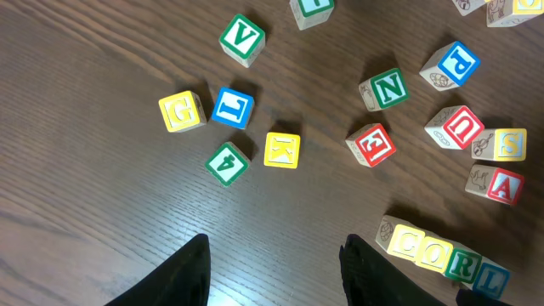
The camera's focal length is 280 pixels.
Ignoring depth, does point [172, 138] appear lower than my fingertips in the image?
no
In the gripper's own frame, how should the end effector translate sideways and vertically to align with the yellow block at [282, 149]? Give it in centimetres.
right 0.8 centimetres, down 3.3 centimetres
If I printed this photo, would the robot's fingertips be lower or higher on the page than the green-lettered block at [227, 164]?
lower
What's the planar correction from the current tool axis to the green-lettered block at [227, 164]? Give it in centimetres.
left 4.1 centimetres, down 4.5 centimetres
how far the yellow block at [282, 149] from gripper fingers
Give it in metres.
0.156 metres
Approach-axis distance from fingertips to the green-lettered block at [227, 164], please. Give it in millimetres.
146 millimetres
